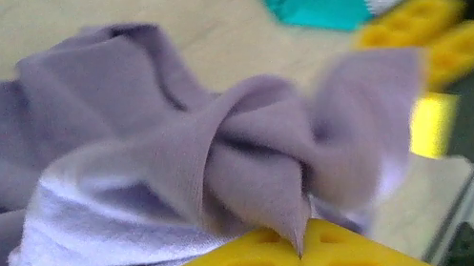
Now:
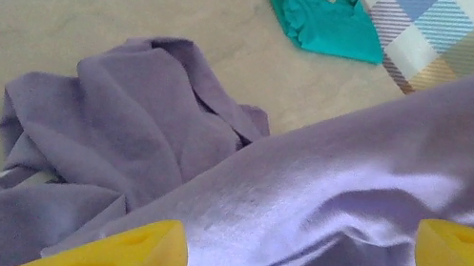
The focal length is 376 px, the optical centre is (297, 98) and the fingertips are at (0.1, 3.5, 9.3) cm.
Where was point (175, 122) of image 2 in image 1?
[136, 125]
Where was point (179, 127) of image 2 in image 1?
[141, 130]
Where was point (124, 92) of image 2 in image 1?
[75, 96]
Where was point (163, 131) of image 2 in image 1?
[122, 137]
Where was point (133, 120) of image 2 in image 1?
[86, 128]
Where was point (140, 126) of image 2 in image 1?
[95, 134]
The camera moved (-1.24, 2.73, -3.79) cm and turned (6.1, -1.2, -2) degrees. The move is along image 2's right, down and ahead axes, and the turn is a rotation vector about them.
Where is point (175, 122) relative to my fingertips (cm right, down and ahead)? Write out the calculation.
Same point in image 1: (136, 125)
Lens distortion: small
Without the rotation = (136, 125) rotated by (-6.1, 1.2, 2) degrees = (142, 160)
Parallax in y = 160 - 122 = 38 px
Pixels from centre = 160 - 98 = 62 px
Depth = (focal length * move down - pixels from centre * move ahead) / parallax = (376 * 2.73 - 62 * (-3.79)) / 38 = (1026.48 - (-234.98)) / 38 = 1261.46 / 38 = 33.2 cm
Right of the camera = (x - centre x) * depth / focal length = (175 - 297) * 33.2 / 376 = -10.8 cm
Down from the camera = (y - centre y) * depth / focal length = (122 - 98) * 33.2 / 376 = 2.1 cm
From the fingertips = (right, down, depth) - fingertips = (-10.8, 2.1, 33.2) - (0.1, 3.5, 9.3) = (-10.9, -1.4, 23.9) cm
If I closed now, would that point be between the fingertips? no
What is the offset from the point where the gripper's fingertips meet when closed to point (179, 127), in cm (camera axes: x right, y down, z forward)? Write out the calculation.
Same point in image 1: (141, 130)
Lens distortion: small
Without the rotation = (141, 130) rotated by (-6.1, 1.2, 2) degrees = (146, 165)
Parallax in y = 165 - 127 = 38 px
Pixels from centre = 165 - 98 = 67 px
Depth = (focal length * move down - pixels from centre * move ahead) / parallax = (376 * 2.73 - 67 * (-3.79)) / 38 = (1026.48 - (-253.93)) / 38 = 1280.41 / 38 = 33.7 cm
Right of the camera = (x - centre x) * depth / focal length = (179 - 297) * 33.7 / 376 = -10.6 cm
Down from the camera = (y - centre y) * depth / focal length = (127 - 98) * 33.7 / 376 = 2.6 cm
From the fingertips = (right, down, depth) - fingertips = (-10.6, 2.6, 33.7) - (0.1, 3.5, 9.3) = (-10.7, -0.9, 24.4) cm
If I closed now, would that point be between the fingertips? no
